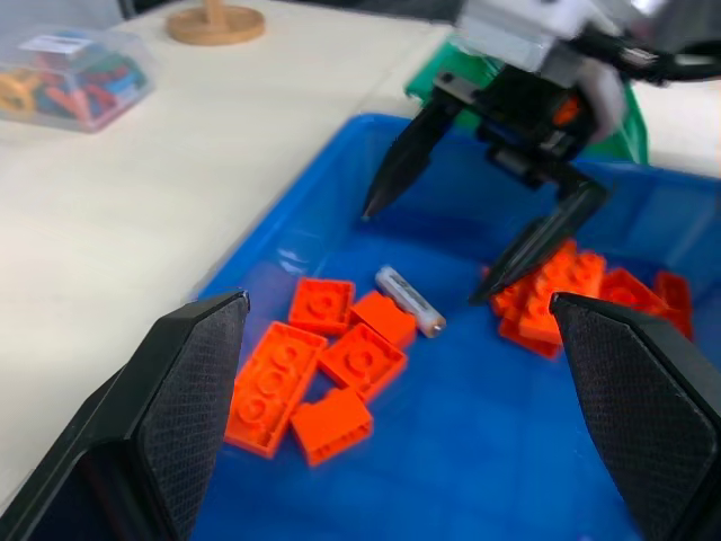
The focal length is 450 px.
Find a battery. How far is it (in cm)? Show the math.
Position in the image: (389, 281)
Edges: (379, 271), (440, 332)
Size in pixels = sqrt((440 - 379)^2 + (332 - 271)^2) = 86 px
True size: about 4.9 cm
Depth = focal length * true size / size in pixels = 450 * 4.9 / 86 = 25.6 cm
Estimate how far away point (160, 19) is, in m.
0.643
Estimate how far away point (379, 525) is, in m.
0.174
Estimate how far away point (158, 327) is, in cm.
7.4
